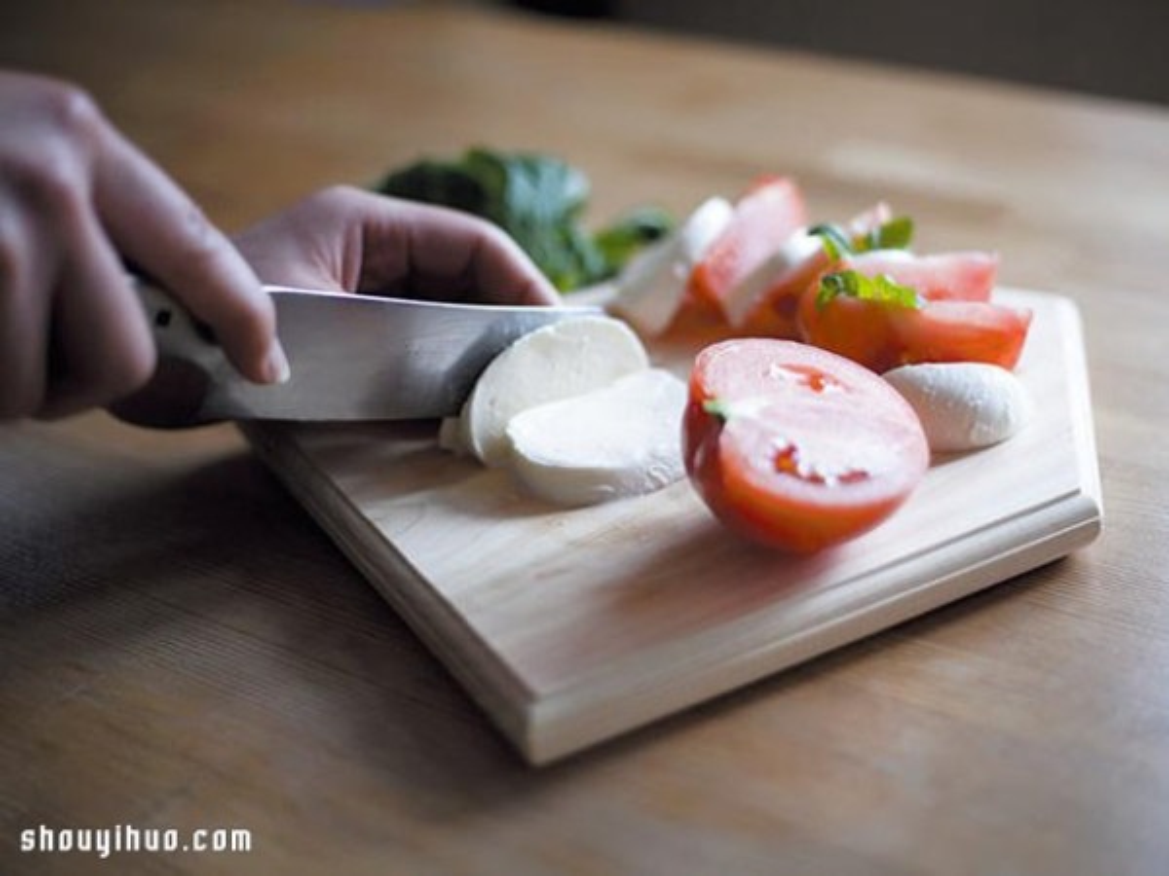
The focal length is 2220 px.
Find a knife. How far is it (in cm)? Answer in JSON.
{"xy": [334, 357], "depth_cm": 67.7}
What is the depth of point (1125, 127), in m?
1.034
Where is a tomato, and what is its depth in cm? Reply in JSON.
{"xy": [797, 442], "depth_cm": 63.4}
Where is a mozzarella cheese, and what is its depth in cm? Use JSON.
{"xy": [540, 380], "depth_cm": 70.3}
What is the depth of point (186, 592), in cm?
68.2
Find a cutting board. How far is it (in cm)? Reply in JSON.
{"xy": [671, 559], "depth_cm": 65.2}
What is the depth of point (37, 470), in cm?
75.1
